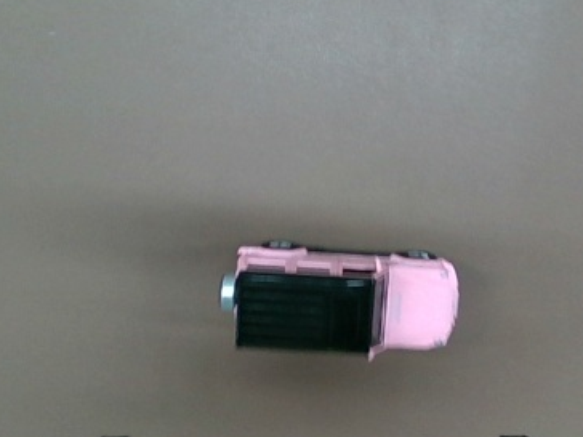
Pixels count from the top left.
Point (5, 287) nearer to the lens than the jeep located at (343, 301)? no
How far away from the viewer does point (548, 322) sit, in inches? Roughly 14.4 inches.
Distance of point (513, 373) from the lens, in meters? Maybe 0.373 meters.
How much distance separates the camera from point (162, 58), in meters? Roughly 0.354 meters from the viewpoint.
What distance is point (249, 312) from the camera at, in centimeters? I'd say 32.9 centimeters.
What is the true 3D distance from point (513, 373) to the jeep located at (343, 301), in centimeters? About 13.0 centimeters apart.
